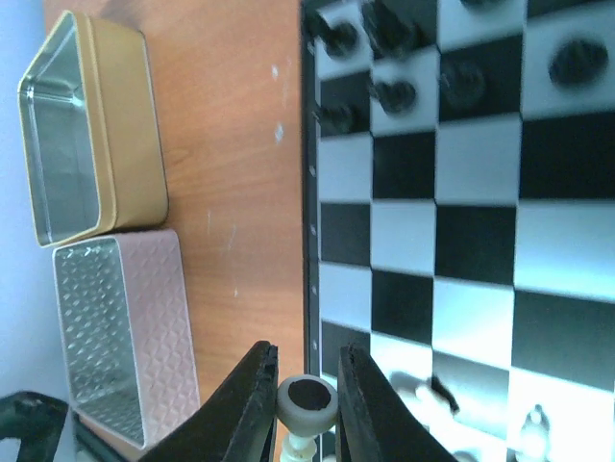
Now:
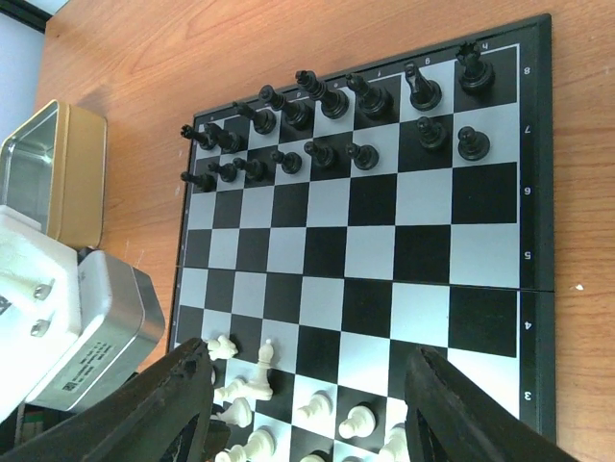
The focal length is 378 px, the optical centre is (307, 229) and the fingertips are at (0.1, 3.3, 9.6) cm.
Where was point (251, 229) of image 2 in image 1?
[463, 206]
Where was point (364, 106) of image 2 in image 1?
out of view
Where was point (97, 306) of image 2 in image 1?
out of view
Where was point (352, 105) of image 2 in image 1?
out of view
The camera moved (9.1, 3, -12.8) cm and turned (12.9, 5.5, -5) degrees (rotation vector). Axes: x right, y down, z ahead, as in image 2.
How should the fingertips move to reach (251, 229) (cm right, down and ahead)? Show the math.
Match in image 1: (463, 206)
Lens distortion: small
Corrected for the turn = (463, 206) rotated by (-12.9, -5.5, 5) degrees = (422, 303)
Disparity in x = 422 - 251 = 171 px
Pixels from centre = 422 - 307 = 115 px
Depth = (focal length × move right - pixels from centre × move ahead) / disparity = (378 × 9.1 - 115 × (-12.8)) / 171 = (3439.8 - (-1472)) / 171 = 4911.8 / 171 = 28.7 cm
Right of the camera = (x - centre x) × depth / focal length = (251 - 307) × 28.7 / 378 = -4.3 cm
Down from the camera = (y - centre y) × depth / focal length = (229 - 229) × 28.7 / 378 = 0.0 cm
From the fingertips = (right, down, depth) - fingertips = (-4.3, 0.0, 28.7) - (0.1, 3.3, 9.6) = (-4.4, -3.3, 19.1) cm
Between the fingers? no
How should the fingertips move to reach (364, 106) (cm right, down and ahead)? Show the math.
Match in image 1: out of view, so can't triangulate
Estimated depth ≈ 23.5 cm
Right of the camera = (x - centre x) × depth / focal length = (364 - 307) × 23.5 / 378 = 3.5 cm
Down from the camera = (y - centre y) × depth / focal length = (106 - 229) × 23.5 / 378 = -7.6 cm
From the fingertips = (right, down, depth) - fingertips = (3.5, -7.6, 23.5) - (0.1, 3.3, 9.6) = (3.4, -10.9, 13.9) cm
Between the fingers? no
